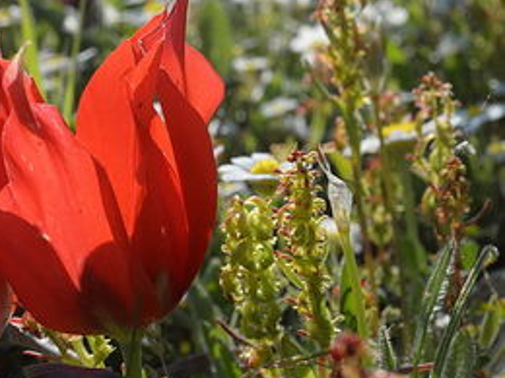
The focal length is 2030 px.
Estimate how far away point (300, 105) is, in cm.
67.1
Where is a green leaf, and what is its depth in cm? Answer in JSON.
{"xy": [449, 342], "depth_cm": 39.5}
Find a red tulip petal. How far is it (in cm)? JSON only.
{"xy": [68, 208], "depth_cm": 35.5}
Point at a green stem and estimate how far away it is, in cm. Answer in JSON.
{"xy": [74, 59], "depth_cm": 52.9}
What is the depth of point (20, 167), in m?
0.35
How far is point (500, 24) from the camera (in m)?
0.67
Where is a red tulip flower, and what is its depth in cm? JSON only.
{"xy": [113, 183], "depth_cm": 36.3}
